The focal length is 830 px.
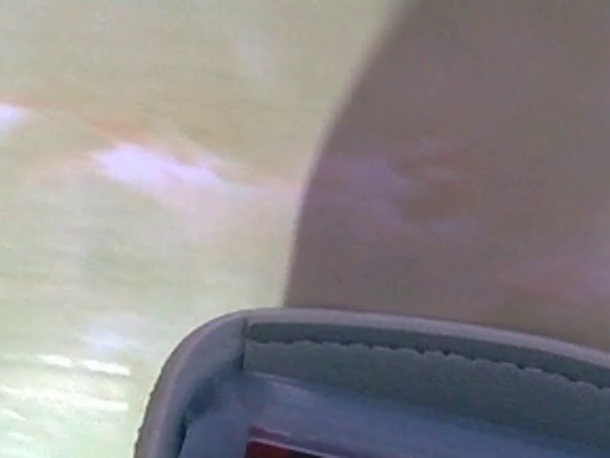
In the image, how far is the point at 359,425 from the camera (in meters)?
0.091

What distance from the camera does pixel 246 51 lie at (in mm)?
92

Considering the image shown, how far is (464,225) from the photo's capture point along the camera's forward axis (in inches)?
3.68

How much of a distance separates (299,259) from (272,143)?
14mm

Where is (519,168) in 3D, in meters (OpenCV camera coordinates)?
(0.024, -0.007, 0.090)

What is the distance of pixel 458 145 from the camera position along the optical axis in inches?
3.57

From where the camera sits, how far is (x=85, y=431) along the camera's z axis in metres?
0.110

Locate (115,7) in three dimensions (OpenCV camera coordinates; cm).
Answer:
(-2.0, -2.4, 9.3)

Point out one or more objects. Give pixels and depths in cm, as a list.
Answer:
- card holder (462, 399): 9.2 cm

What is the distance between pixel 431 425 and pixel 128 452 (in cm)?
4.1

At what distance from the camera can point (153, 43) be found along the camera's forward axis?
0.093 m

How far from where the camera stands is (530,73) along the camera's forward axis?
87 millimetres

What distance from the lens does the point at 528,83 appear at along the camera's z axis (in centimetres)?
8.7

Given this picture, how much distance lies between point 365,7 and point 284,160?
0.019 m

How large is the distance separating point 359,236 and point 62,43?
0.039 m
